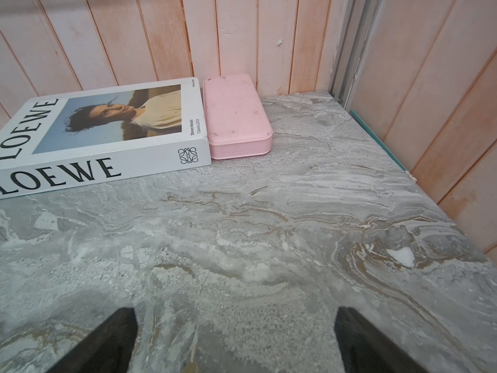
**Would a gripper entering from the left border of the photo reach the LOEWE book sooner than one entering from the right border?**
Yes.

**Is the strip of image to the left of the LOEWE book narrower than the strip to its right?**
Yes.

